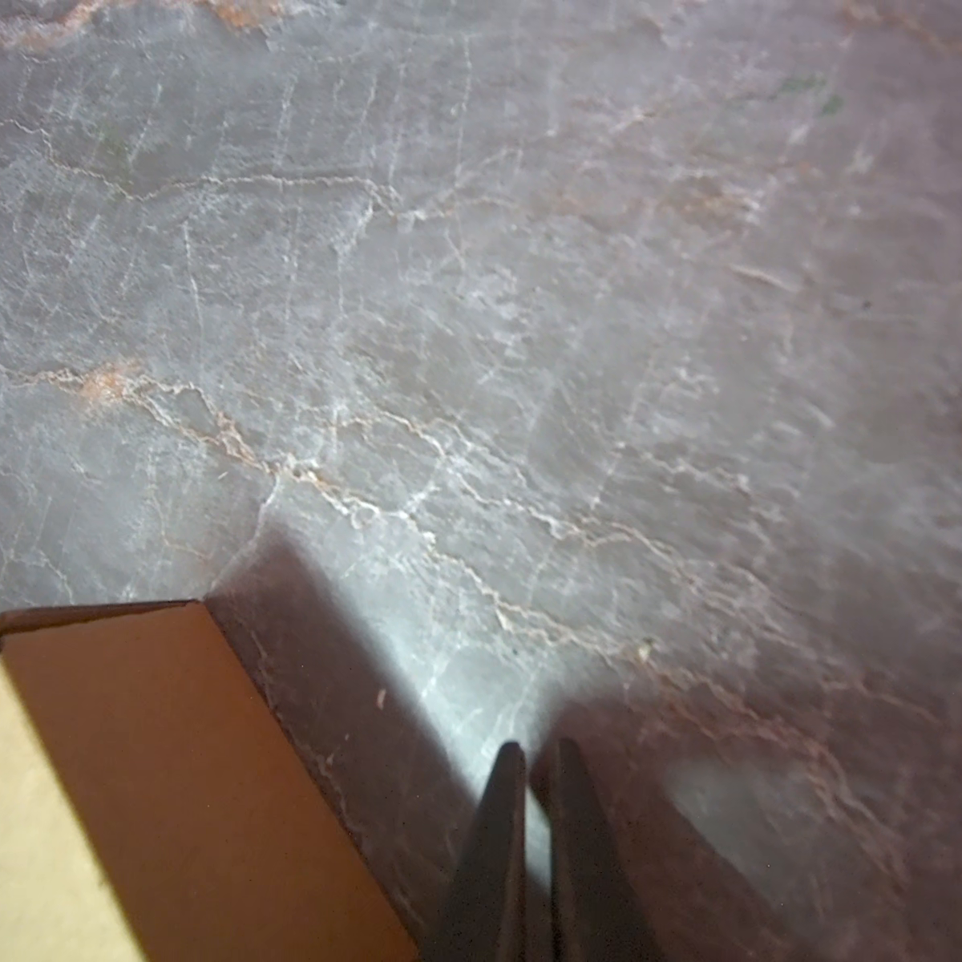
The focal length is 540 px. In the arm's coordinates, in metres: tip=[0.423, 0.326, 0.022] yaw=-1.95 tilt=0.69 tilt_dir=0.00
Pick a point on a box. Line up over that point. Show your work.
Box: pixel (87, 806)
Spot straight below the gripper: (535, 760)
Offset right in the picture ≈ -0.060 m
Offset up in the picture ≈ 0.001 m
Picture right, in the arm's axes = (cos(yaw), sin(yaw)) = (cos(-1.95), sin(-1.95)) = (-0.370, -0.929)
Picture up, in the arm's axes = (-sin(yaw), cos(yaw)) = (0.929, -0.370)
Move = offset right * picture right + offset up * picture up = -0.060 * (-0.370, -0.929) + 0.001 * (0.929, -0.370) = (0.023, 0.055) m
Target = tip + move = (0.423, 0.326) + (0.023, 0.055) = (0.446, 0.381) m
Distance to move = sqrt(0.023^2 + 0.055^2) = 0.060 m
Lined up before moving (within 0.02 m)? 0.060 >= 0.02, so no
